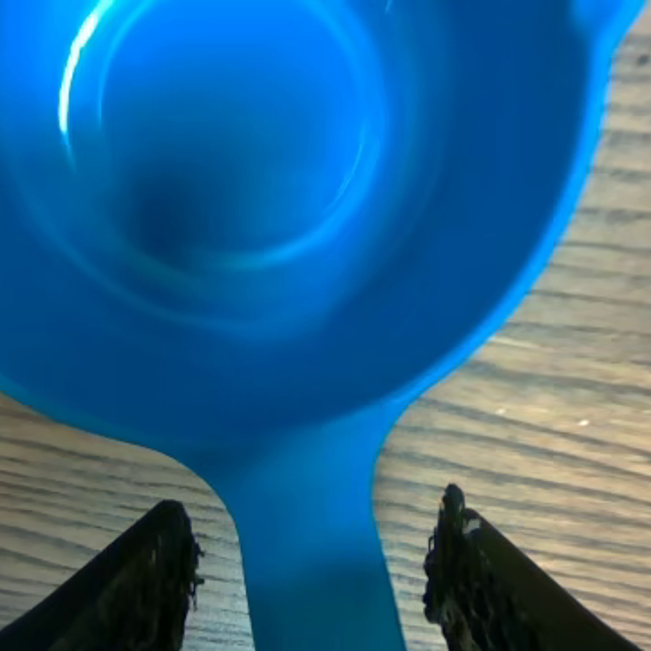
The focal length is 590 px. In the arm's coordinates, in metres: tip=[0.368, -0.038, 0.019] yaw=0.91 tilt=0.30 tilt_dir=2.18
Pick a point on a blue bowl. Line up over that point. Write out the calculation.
Blue bowl: pixel (203, 207)
Where the gripper would land: (318, 534)
Offset right in the picture ≈ -0.019 m
Offset up in the picture ≈ 0.052 m
Picture right, in the arm's axes = (cos(yaw), sin(yaw)) = (cos(0.91), sin(0.91)) = (0.614, 0.790)
Picture up, in the arm's axes = (-sin(yaw), cos(yaw)) = (-0.790, 0.614)
Move = offset right × picture right + offset up × picture up = -0.019 × (0.614, 0.790) + 0.052 × (-0.790, 0.614) = (-0.053, 0.017) m
Goal = tip + move = (0.368, -0.038) + (-0.053, 0.017) = (0.315, -0.021) m
Distance to move = √((-0.053)² + 0.017²) = 0.056 m
Lined up already (within 0.02 m)? 0.056 ≥ 0.02, so no
